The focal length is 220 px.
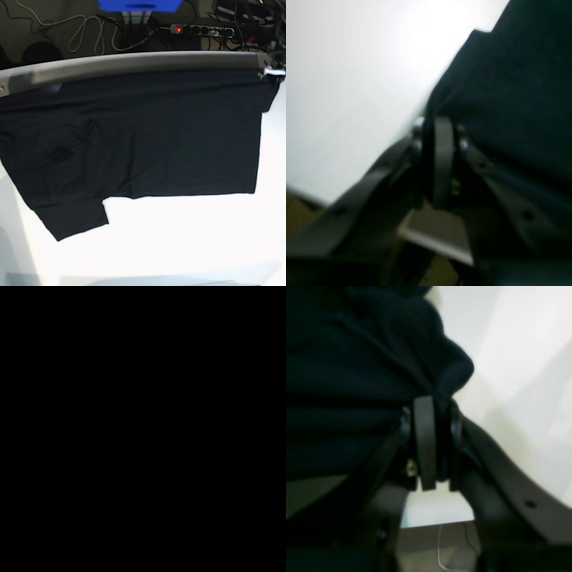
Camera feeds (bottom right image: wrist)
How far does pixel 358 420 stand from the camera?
143mm

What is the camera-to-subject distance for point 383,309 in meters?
0.140

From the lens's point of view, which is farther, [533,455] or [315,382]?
[533,455]

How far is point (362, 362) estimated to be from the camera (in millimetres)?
144

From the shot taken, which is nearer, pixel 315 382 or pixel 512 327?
pixel 315 382

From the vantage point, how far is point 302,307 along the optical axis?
14.1cm

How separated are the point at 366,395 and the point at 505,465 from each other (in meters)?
0.103

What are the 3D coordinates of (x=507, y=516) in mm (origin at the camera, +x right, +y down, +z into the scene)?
(20, 22, 54)

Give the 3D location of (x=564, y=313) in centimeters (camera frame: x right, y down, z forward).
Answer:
(13.3, -11.3, 20.5)

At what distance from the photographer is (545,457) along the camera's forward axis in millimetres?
207

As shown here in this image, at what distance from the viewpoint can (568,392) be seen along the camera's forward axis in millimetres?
210

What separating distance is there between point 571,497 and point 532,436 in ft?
0.267

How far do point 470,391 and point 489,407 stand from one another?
0.077 feet

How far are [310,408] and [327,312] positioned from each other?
63 mm

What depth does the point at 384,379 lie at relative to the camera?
0.144 metres

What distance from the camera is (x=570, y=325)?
0.680ft

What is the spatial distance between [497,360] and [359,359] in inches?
4.64

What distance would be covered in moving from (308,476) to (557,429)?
0.216m

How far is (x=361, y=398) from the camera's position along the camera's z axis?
0.141 metres

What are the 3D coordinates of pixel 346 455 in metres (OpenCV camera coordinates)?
(-0.054, 0.018, 0.145)
